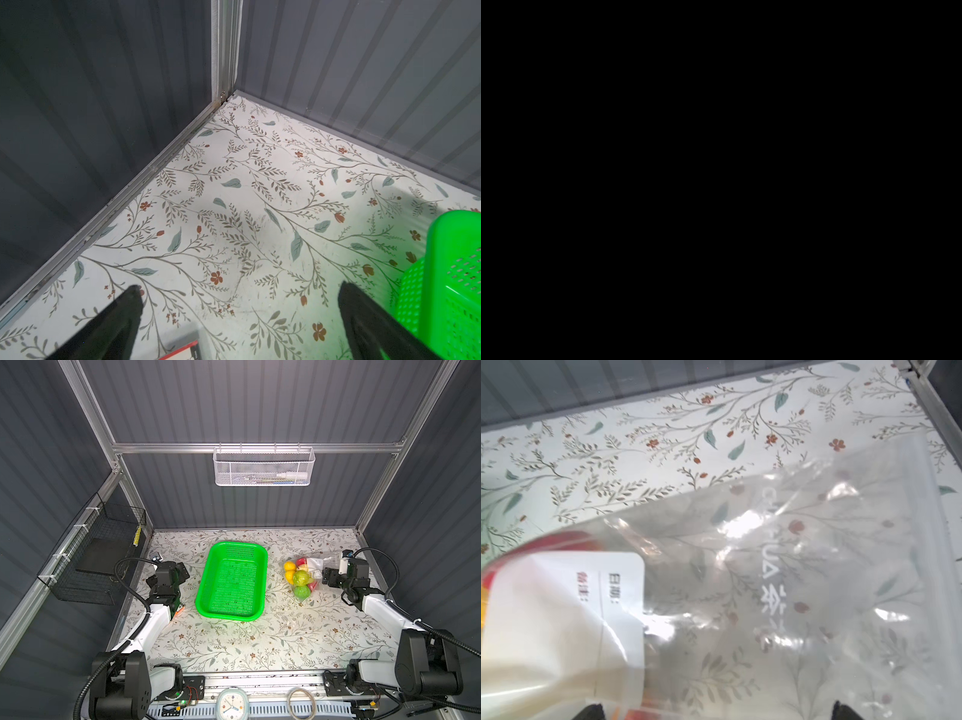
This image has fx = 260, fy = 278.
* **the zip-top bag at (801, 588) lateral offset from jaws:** Right 7.3 cm.
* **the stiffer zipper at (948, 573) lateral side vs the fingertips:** Right.
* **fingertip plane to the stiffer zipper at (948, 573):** 12.3 cm.
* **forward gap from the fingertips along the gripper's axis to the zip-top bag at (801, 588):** 12.9 cm.
